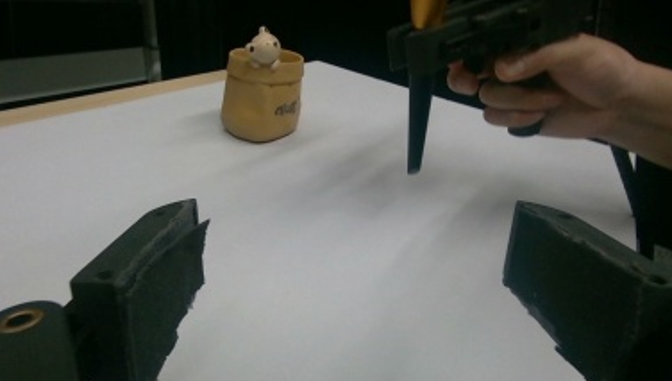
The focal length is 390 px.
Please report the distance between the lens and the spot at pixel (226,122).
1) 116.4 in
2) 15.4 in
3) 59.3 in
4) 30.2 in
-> 2
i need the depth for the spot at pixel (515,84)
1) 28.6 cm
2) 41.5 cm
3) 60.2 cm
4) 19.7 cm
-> 1
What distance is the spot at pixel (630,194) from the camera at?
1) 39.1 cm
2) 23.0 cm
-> 1
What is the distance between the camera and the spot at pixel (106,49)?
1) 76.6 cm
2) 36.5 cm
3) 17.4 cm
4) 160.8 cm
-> 4
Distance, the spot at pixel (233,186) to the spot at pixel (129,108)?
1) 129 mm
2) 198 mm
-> 2
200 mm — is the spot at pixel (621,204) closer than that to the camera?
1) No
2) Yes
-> 1
